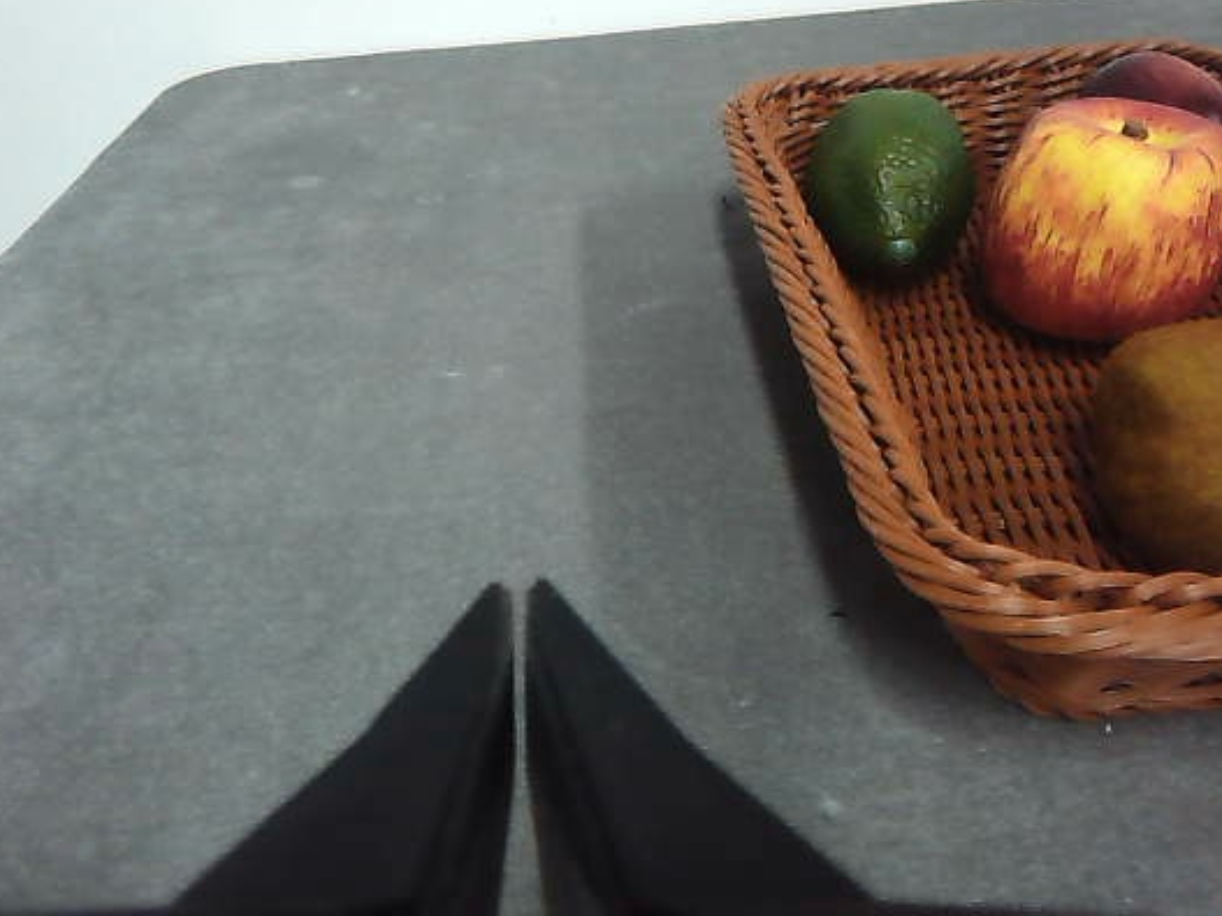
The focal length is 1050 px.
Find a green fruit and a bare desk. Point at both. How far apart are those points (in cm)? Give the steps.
Green fruit: at (896, 182), depth ≈ 34.8 cm
Bare desk: at (274, 406), depth ≈ 36.7 cm
Difference across the image ≈ 22.2 cm
Depth difference = 36.7 − 34.8 = 1.9 cm
Distance = √(difference across the image² + depth difference²) = √(22.2² + 1.9²) = 22.3 cm
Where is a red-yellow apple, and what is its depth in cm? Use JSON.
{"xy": [1111, 219], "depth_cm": 29.7}
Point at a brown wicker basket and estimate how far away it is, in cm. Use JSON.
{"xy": [875, 386], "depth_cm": 24.1}
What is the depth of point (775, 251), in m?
0.308
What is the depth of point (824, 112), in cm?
41.1
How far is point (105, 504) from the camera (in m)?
0.330
